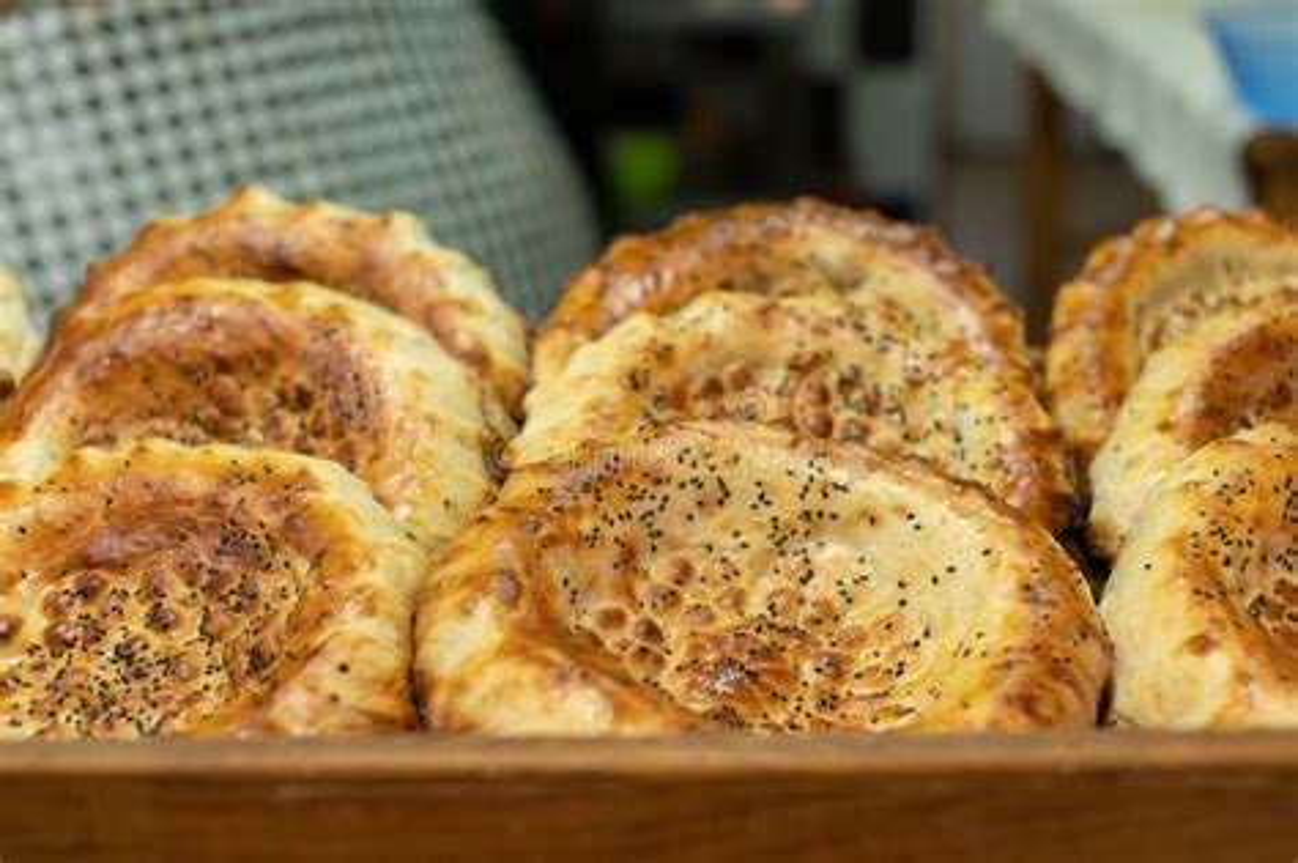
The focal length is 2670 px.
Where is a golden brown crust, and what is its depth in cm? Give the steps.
Pixel: (751, 598)
Endpoints: (428, 593), (1091, 604)
Size in the image = √((1091 − 428)² + (604 − 593)²) = 663 px
Real size ≈ 23.0 cm
Depth = focal length × real size ÷ size in the image = 2670 × 23.0 ÷ 663 = 92.6 cm
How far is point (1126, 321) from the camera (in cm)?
105.9
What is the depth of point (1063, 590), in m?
0.918
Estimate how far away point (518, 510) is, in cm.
93.1
